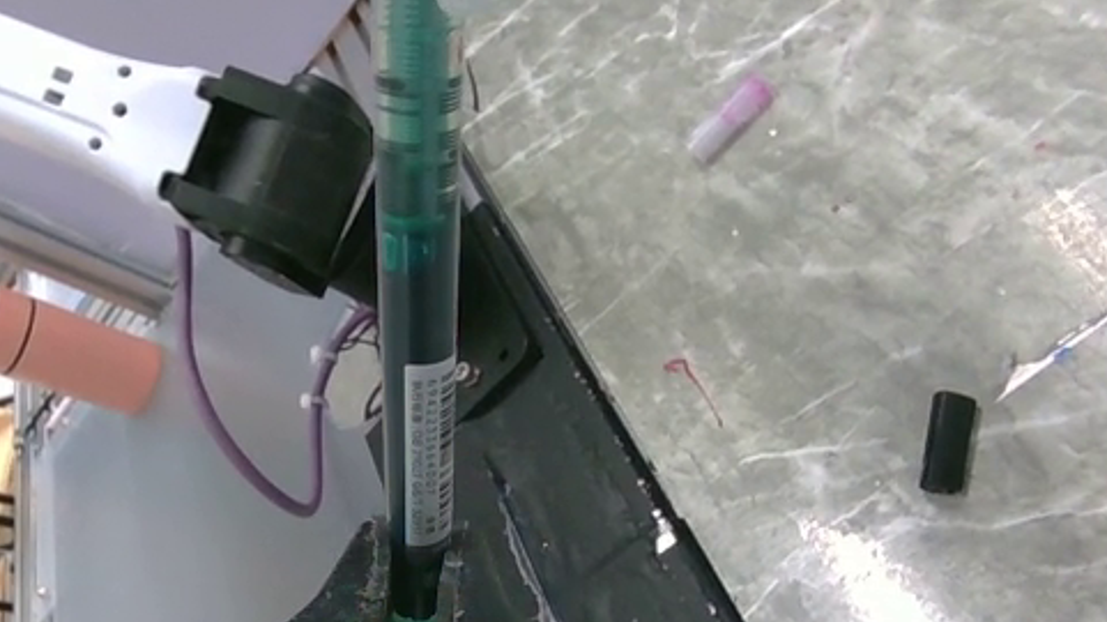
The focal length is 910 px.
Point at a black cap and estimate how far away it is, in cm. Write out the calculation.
Pixel: (944, 441)
Opposite edges: (942, 493), (958, 393)
Apparent size = √((958 - 942)² + (493 - 393)²) = 101 px
Real size ≈ 3.2 cm
Distance from the camera = focal length · real size / apparent size = 910 · 3.2 / 101 = 28.8 cm
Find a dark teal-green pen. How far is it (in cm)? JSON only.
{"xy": [410, 277], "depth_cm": 10.8}
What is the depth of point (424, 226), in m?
0.10
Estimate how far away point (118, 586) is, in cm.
67.1
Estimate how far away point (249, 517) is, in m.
0.57
